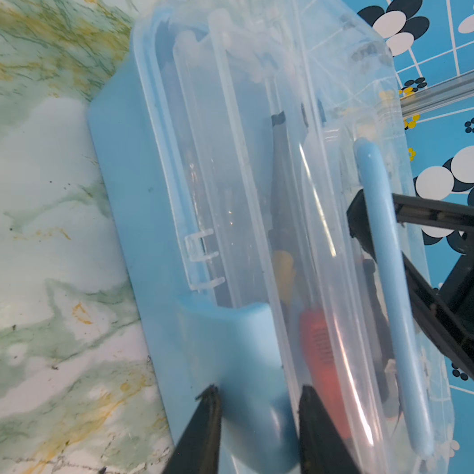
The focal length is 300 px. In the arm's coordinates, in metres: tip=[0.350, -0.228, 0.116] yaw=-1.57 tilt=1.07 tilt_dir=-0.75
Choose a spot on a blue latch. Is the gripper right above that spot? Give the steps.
Blue latch: pixel (243, 347)
Where the gripper would land: (103, 365)
Gap right in the picture: about -0.015 m, ignoring height (the point only appears right of the landing spot because of the viewpoint)
Gap up in the picture: about 0.017 m
Picture right, in the arm's axes = (cos(yaw), sin(yaw)) = (cos(-1.57), sin(-1.57)) = (0.001, -1.000)
Picture up, in the arm's axes = (-sin(yaw), cos(yaw)) = (1.000, 0.001)
Move = gap right * picture right + gap up * picture up = -0.015 * (0.001, -1.000) + 0.017 * (1.000, 0.001) = (0.017, 0.015) m
New position = tip + move = (0.350, -0.228) + (0.017, 0.015) = (0.367, -0.213) m
Distance to move = sqrt(0.017^2 + 0.015^2) = 0.023 m
Lined up (within 0.02 m)? 0.023 >= 0.02, so no
